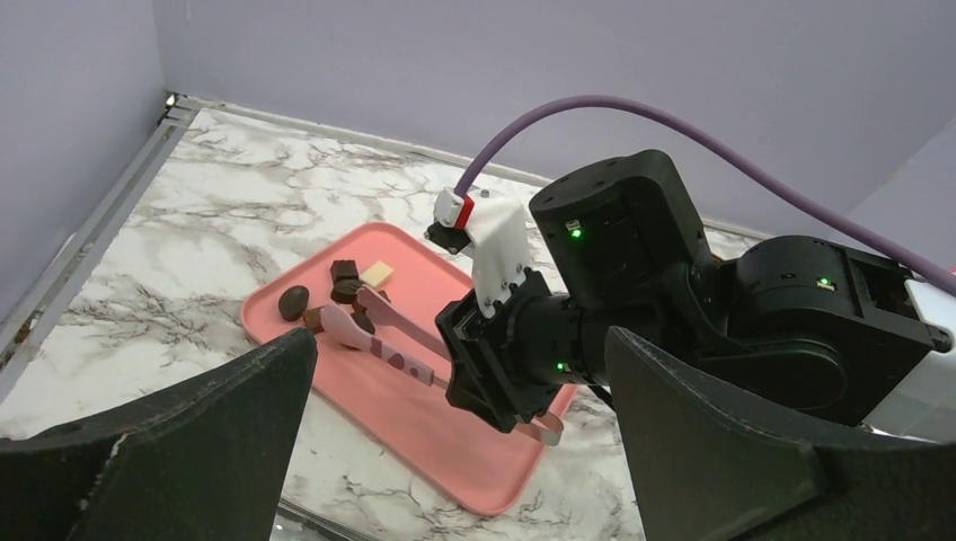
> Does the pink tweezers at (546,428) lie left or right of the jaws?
Should be right.
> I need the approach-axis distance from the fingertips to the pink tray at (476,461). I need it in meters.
Close to 0.070 meters.
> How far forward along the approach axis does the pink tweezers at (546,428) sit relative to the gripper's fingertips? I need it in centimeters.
Looks like 7.6 centimeters.
